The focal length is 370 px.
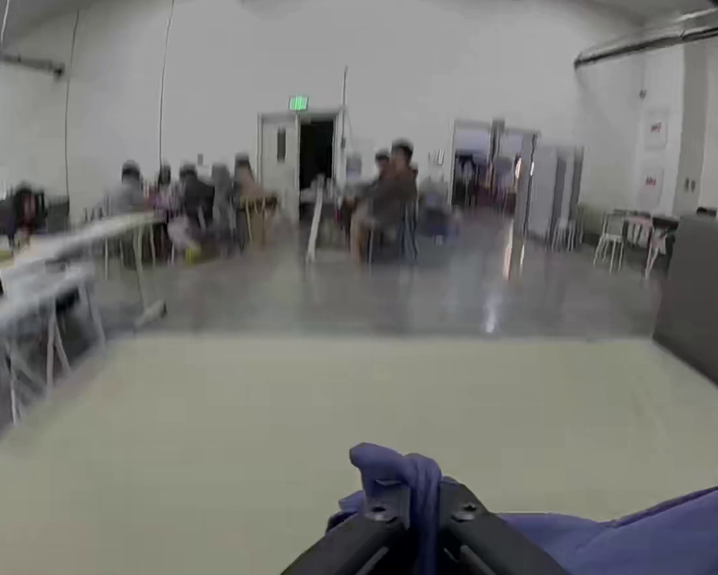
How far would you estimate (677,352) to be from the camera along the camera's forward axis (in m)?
0.946

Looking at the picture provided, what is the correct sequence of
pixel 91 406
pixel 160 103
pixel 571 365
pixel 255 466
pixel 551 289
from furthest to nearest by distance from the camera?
pixel 160 103 → pixel 551 289 → pixel 571 365 → pixel 91 406 → pixel 255 466

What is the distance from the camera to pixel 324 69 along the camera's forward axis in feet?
19.812

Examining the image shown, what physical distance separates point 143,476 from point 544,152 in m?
7.128

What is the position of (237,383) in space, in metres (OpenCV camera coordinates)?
(-0.309, 0.231, 0.889)

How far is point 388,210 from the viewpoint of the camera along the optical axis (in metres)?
3.815

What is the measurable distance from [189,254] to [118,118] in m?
4.403

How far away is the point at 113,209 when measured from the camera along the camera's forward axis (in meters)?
3.732

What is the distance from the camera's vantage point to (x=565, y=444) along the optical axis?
0.630 meters

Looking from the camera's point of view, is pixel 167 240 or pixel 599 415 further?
pixel 167 240

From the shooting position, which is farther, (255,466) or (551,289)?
(551,289)

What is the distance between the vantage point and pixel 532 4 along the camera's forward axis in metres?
5.522

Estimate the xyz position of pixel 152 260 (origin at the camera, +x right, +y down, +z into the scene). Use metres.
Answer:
(-2.625, -0.377, 4.342)

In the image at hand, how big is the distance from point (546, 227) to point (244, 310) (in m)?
5.454

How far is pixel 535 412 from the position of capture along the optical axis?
751 mm

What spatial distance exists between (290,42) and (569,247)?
620.7cm

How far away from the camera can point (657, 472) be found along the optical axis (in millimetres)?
507

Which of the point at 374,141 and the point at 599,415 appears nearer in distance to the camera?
the point at 599,415

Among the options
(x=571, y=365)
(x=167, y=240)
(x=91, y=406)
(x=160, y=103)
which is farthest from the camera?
(x=160, y=103)

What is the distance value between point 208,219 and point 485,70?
5507 millimetres

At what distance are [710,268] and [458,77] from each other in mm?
6550

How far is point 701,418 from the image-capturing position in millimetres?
630

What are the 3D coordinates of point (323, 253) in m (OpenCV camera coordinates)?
(-0.437, -0.411, 4.531)
